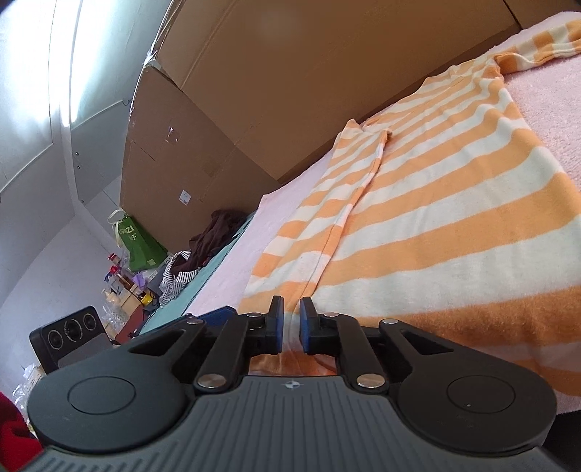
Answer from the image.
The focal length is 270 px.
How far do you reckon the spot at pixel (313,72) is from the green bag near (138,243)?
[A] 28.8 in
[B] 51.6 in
B
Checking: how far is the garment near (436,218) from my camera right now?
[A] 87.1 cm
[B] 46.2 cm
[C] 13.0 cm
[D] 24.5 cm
C
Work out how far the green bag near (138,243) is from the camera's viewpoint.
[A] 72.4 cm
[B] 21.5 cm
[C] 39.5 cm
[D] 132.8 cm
D
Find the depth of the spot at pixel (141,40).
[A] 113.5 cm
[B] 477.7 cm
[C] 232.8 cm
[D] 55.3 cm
A
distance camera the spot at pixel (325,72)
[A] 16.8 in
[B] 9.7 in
A
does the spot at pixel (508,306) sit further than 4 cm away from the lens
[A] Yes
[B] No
A
